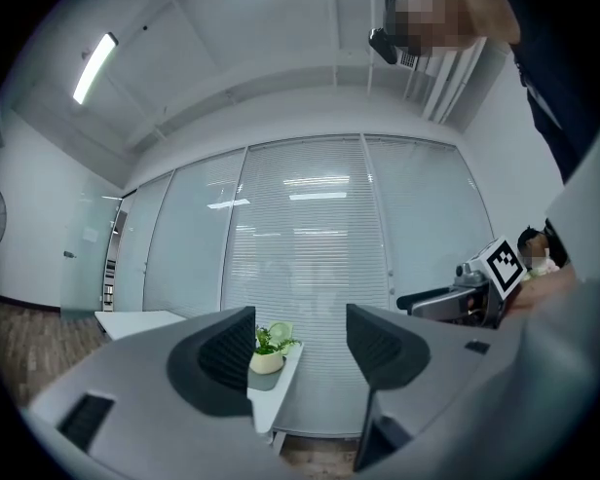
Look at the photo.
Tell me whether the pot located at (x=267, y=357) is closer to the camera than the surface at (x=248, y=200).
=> Yes
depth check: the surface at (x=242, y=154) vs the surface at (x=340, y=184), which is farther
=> The surface at (x=242, y=154)
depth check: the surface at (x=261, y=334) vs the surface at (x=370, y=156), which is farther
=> The surface at (x=370, y=156)
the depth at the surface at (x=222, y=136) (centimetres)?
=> 134.9 centimeters
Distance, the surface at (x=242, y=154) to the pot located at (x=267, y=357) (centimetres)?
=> 154.2 centimeters
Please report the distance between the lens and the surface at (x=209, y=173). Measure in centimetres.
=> 125.3 centimeters
